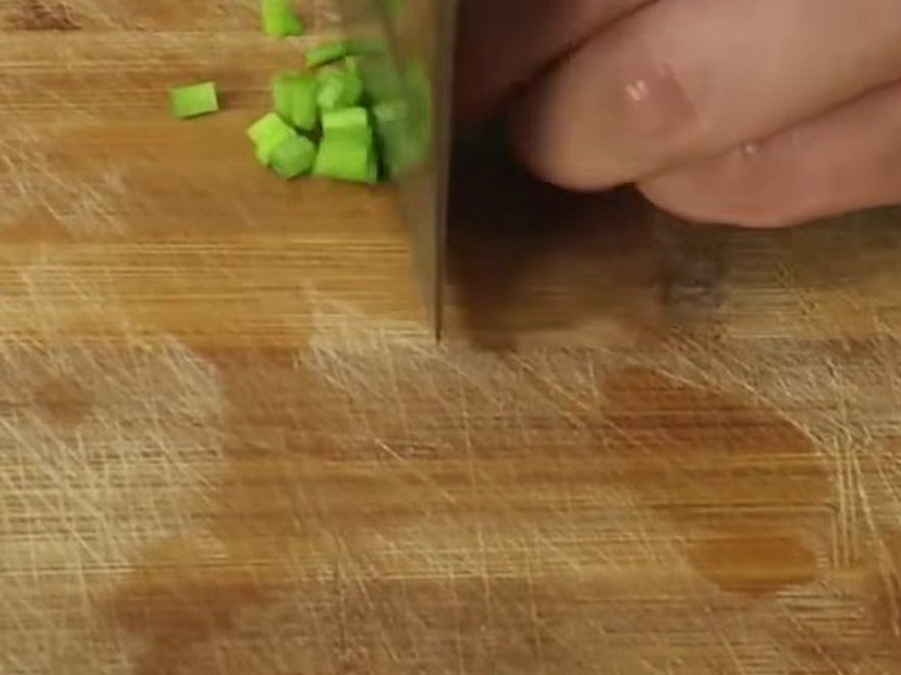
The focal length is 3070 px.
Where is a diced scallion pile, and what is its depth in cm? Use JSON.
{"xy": [332, 109], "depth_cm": 37.1}
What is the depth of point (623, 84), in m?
0.34
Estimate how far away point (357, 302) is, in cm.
36.2
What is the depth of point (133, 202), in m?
0.37
